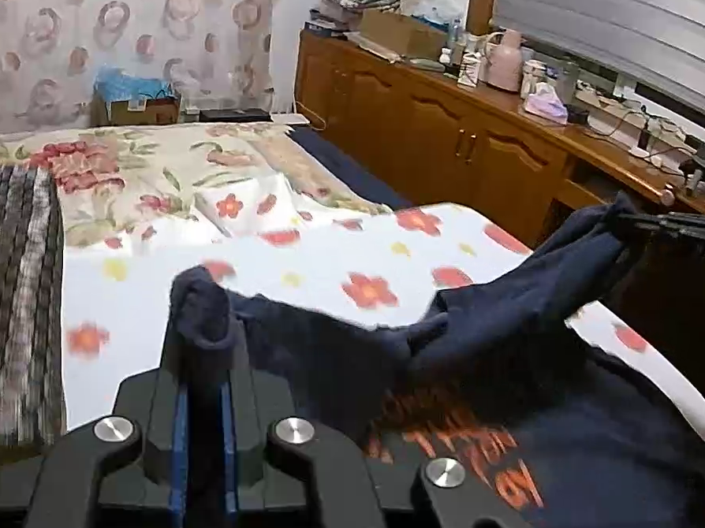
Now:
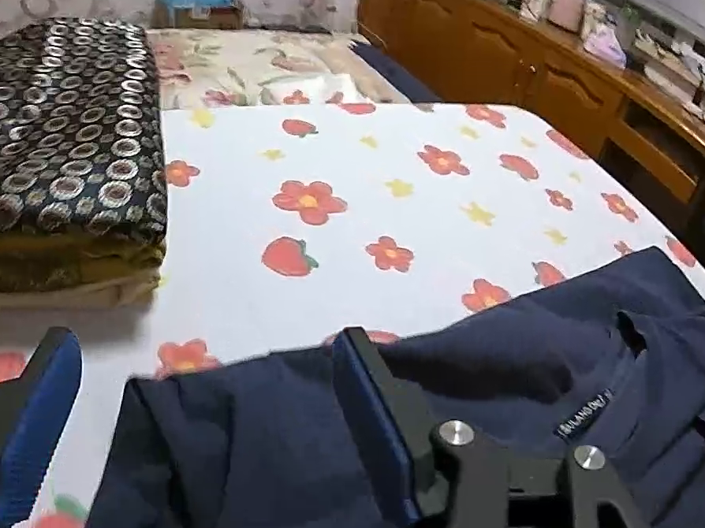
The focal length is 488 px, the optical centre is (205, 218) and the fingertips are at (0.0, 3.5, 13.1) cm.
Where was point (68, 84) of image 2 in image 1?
out of view
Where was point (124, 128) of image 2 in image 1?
[17, 326]
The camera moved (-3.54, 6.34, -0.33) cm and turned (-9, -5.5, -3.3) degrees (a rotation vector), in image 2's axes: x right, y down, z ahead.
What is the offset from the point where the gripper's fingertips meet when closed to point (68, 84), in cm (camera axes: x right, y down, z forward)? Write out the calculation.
Match in image 1: out of view, so can't triangulate
Depth ≈ 32.0 cm
Right of the camera ≈ -9.6 cm
Down from the camera ≈ -9.3 cm
From the fingertips = (right, down, depth) − fingertips = (-9.6, -9.3, 32.0) − (0.0, 3.5, 13.1) = (-9.6, -12.8, 18.9) cm
Between the fingers? no
